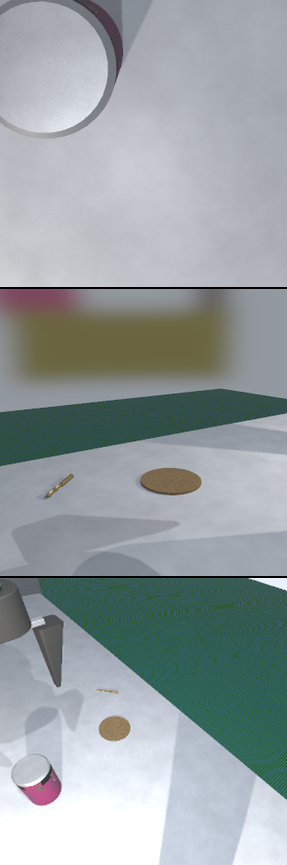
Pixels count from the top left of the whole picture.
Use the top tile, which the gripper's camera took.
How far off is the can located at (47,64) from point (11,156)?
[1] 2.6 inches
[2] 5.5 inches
2
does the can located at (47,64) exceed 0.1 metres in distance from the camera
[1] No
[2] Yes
2
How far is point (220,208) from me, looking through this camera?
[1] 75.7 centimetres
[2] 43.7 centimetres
2
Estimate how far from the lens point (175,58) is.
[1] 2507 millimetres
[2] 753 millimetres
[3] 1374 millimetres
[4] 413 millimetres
4
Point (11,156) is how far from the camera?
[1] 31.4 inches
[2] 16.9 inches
2
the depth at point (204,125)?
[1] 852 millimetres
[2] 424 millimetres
2
